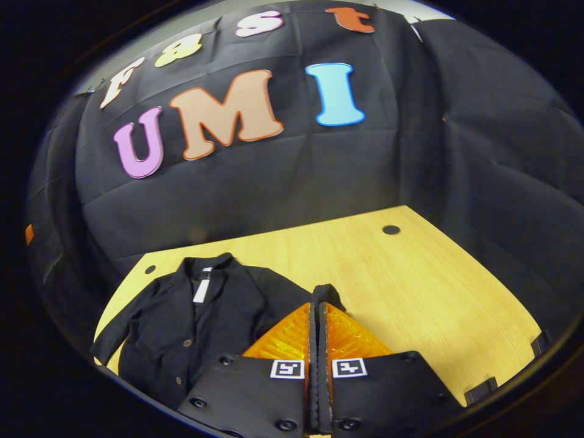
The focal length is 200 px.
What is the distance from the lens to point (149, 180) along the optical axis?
0.649m

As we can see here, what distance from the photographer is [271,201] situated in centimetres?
74.1

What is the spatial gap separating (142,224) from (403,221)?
107.2cm

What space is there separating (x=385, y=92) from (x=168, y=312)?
3.374 ft

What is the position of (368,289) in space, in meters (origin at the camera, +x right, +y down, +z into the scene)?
(0.157, 0.161, 0.365)

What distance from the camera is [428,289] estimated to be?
0.314m

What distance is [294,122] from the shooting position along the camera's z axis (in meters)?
0.612

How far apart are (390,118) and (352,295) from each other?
67.8 centimetres

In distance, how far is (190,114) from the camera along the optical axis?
0.556 metres

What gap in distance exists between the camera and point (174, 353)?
25.4 centimetres

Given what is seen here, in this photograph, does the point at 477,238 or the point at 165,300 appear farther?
the point at 477,238

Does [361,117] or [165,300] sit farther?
[361,117]

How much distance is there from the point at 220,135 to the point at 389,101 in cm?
61.5

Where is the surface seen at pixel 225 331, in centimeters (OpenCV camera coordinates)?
(-13.4, 23.7, 30.9)

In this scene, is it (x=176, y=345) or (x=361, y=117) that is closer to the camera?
(x=176, y=345)

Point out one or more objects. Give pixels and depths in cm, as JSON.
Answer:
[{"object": "table", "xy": [414, 292], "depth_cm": 32.0}, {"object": "black jacket", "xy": [195, 328], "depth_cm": 32.8}]

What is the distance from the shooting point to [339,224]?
0.684 meters

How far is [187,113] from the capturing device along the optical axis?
55.2 centimetres
